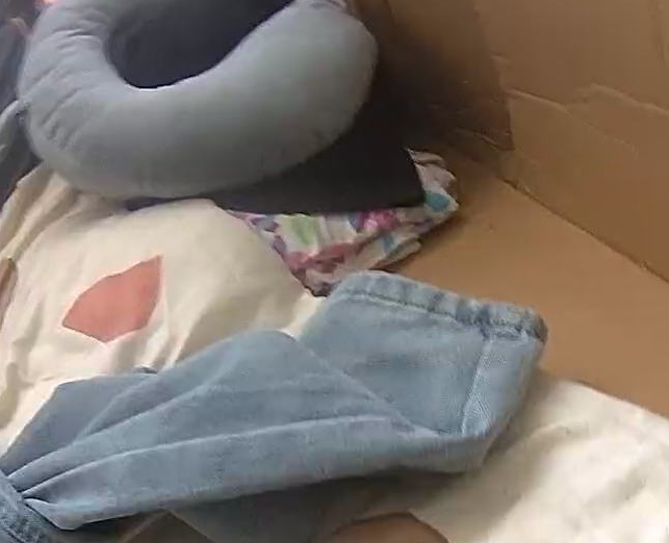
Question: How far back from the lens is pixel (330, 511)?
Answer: 33.1 cm

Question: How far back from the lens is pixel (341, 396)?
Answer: 31.9 cm

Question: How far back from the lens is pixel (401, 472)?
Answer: 33.5 cm

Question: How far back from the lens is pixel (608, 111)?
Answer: 40.9 cm

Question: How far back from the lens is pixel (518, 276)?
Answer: 48.2 cm

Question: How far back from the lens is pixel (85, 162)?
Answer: 53.2 cm

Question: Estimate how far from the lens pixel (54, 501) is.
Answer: 34.5 cm

